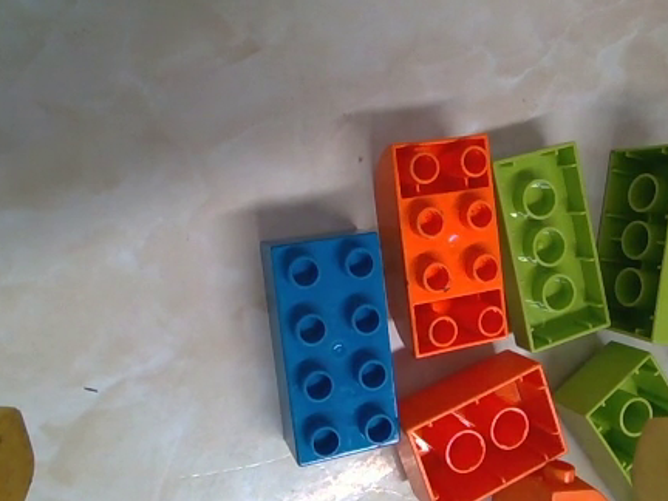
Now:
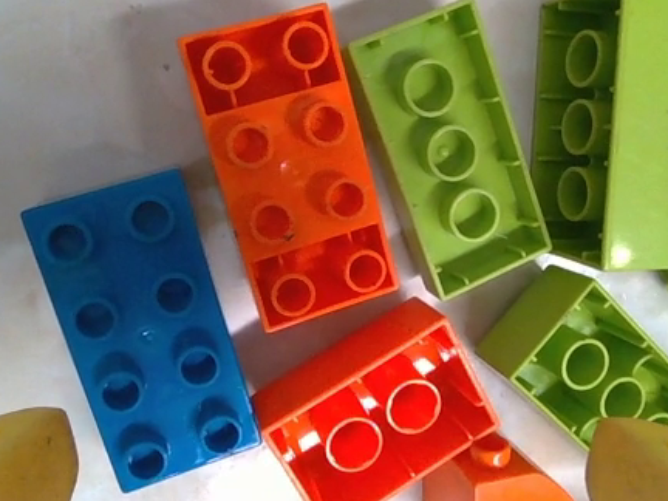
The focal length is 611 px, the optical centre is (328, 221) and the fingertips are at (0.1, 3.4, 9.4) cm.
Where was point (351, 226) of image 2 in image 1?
[485, 288]
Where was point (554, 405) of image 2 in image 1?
[611, 445]
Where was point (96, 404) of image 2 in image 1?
[294, 393]
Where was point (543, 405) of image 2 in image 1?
[605, 442]
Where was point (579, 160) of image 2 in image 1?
[634, 264]
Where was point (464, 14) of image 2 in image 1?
[567, 152]
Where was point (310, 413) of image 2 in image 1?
[440, 421]
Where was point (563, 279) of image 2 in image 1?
[619, 349]
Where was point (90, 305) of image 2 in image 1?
[310, 319]
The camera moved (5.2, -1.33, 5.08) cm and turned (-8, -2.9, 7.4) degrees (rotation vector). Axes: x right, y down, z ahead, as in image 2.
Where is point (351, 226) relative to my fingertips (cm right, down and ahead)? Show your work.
Match in image 1: (485, 288)
Lens distortion: small
Corrected for the turn = (485, 288) rotated by (8, 2.9, -7.4) degrees = (520, 180)
Disparity in x = 520 - 351 = 169 px
Pixels from centre = 520 - 328 = 192 px
Depth = (focal length · move right - pixels from centre · move ahead) / disparity = (611 · 5.2 - 192 · 5.08) / 169 = (3177.2 - 975.36) / 169 = 2201.84 / 169 = 13.0 cm
Right of the camera = (x - centre x) · depth / focal length = (351 - 328) · 13.0 / 611 = 0.5 cm
Down from the camera = (y - centre y) · depth / focal length = (226 - 221) · 13.0 / 611 = 0.1 cm
Offset = (right, down, depth) - fingertips = (0.5, 0.1, 13.0) - (0.1, 3.4, 9.4) = (0.4, -3.3, 3.6) cm
Between the fingers? no
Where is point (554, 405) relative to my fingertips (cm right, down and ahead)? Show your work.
Match in image 1: (611, 445)
Lens distortion: small
Corrected for the turn = (611, 445) rotated by (8, 2.9, -7.4) degrees = (659, 318)
Disparity in x = 659 - 554 = 105 px
Pixels from centre = 659 - 328 = 331 px
Depth = (focal length · move right - pixels from centre · move ahead) / disparity = (611 · 5.2 - 331 · 5.08) / 105 = (3177.2 - 1681.48) / 105 = 1495.72 / 105 = 14.2 cm
Right of the camera = (x - centre x) · depth / focal length = (554 - 328) · 14.2 / 611 = 5.3 cm
Down from the camera = (y - centre y) · depth / focal length = (405 - 221) · 14.2 / 611 = 4.3 cm
Offset = (right, down, depth) - fingertips = (5.3, 4.3, 14.2) - (0.1, 3.4, 9.4) = (5.2, 0.9, 4.8) cm
Between the fingers? no
